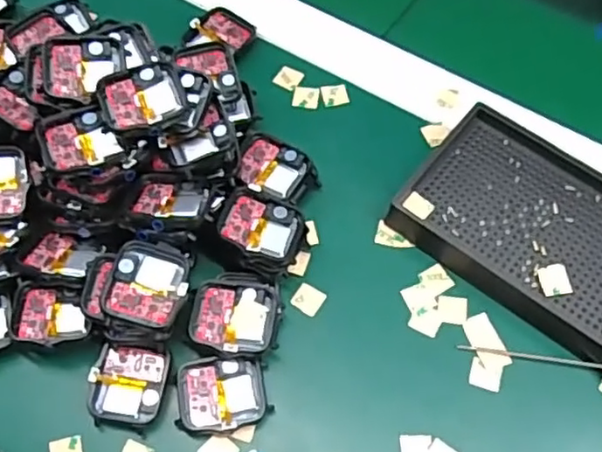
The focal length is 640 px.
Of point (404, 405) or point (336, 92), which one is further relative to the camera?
point (336, 92)

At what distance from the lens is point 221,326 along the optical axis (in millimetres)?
320

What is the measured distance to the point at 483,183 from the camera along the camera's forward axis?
369mm

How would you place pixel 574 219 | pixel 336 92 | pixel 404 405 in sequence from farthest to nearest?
pixel 336 92, pixel 574 219, pixel 404 405

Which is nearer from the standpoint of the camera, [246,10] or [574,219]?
[574,219]

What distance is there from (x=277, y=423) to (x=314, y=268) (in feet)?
0.29

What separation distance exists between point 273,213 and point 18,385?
6.40 inches

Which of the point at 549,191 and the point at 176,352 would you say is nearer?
the point at 176,352

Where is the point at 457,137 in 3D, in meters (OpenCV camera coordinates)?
(0.091, -0.051, 0.382)

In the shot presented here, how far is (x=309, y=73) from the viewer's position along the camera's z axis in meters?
0.42

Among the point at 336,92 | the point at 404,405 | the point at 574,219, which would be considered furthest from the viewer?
the point at 336,92

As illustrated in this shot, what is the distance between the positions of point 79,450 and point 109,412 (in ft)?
0.08

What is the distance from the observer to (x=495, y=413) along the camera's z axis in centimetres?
32.0

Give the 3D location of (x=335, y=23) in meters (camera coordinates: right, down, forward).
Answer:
(0.022, -0.136, 0.444)

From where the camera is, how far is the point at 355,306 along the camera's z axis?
0.35 m

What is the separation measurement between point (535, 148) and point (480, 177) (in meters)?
0.04

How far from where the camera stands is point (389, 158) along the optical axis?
393mm

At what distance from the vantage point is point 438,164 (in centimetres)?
37.3

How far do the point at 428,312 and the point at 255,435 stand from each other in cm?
11.4

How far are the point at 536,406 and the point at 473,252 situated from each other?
86 mm

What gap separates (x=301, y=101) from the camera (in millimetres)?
412

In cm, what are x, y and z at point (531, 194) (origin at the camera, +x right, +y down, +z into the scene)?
(12.9, -1.7, 36.7)

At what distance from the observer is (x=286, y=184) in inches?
14.41
